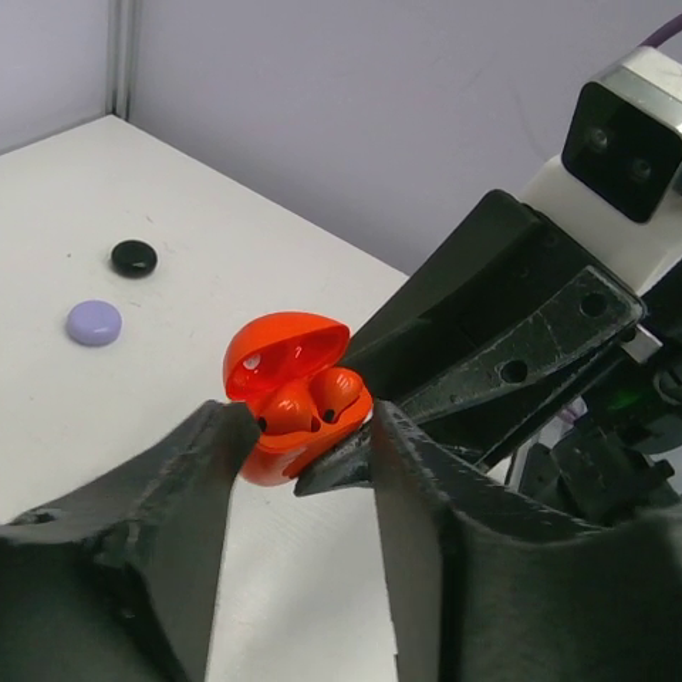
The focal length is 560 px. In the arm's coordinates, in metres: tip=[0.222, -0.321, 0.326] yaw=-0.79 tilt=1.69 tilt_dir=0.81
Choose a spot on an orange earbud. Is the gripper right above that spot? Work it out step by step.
Orange earbud: at (336, 387)
Going straight down, the gripper lands at: (290, 438)
Offset right in the picture ≈ 0.012 m
Offset up in the picture ≈ 0.018 m
Picture right, in the arm's axes = (cos(yaw), sin(yaw)) = (cos(-0.79), sin(-0.79)) = (0.704, -0.710)
Picture up, in the arm's axes = (-sin(yaw), cos(yaw)) = (0.710, 0.704)
Move = offset right × picture right + offset up × picture up = 0.012 × (0.704, -0.710) + 0.018 × (0.710, 0.704) = (0.021, 0.004) m
Goal = tip + move = (0.222, -0.321) + (0.021, 0.004) = (0.243, -0.317) m
Distance to move = √(0.021² + 0.004²) = 0.021 m
Lined up (within 0.02 m)? 0.021 ≥ 0.02, so no
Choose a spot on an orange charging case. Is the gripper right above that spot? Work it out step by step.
Orange charging case: at (282, 355)
Going straight down, the gripper lands at: (290, 438)
Offset right in the picture ≈ -0.005 m
Offset up in the picture ≈ 0.022 m
Picture right, in the arm's axes = (cos(yaw), sin(yaw)) = (cos(-0.79), sin(-0.79)) = (0.704, -0.710)
Picture up, in the arm's axes = (-sin(yaw), cos(yaw)) = (0.710, 0.704)
Move = offset right × picture right + offset up × picture up = -0.005 × (0.704, -0.710) + 0.022 × (0.710, 0.704) = (0.012, 0.019) m
Goal = tip + move = (0.222, -0.321) + (0.012, 0.019) = (0.234, -0.302) m
Distance to move = √(0.012² + 0.019²) = 0.022 m
Lined up (within 0.02 m)? 0.022 ≥ 0.02, so no
